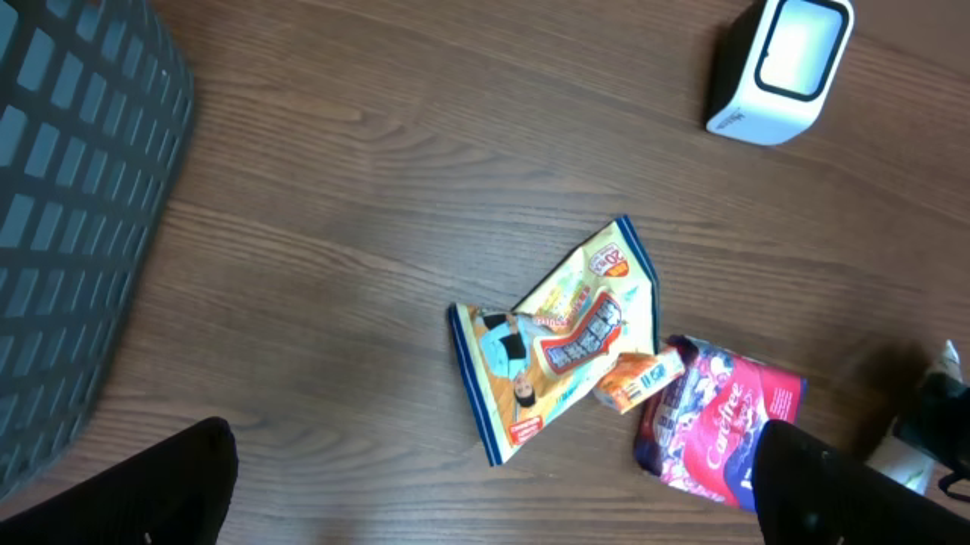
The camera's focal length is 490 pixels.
- Which way, and how far, should the hand shift sideways to be centered on the red-and-purple pack at pixel [705, 418]?
- Best guess: 7.6 in to the right.
- How far in front of the tool tip does the red-and-purple pack at pixel [705, 418] sit along the approach axis, ignoring sideways offset?
- Approx. 10.4 in.
- Sideways, where's the yellow packet at pixel [537, 350] compared to the fingertips?
- Something like 1.7 in to the right.
- What lateral offset do the fingertips have to make up to be aligned with the grey basket at pixel [96, 76]?
- Looks like 8.6 in to the left.
- Forward gap along the gripper's axis between gripper tips and the yellow packet at pixel [537, 350]?
- 10.9 in or so.
- Report the distance the grey basket at pixel [96, 76] lies ahead of the fingertips along the gripper's heading.
- Roughly 8.7 in.
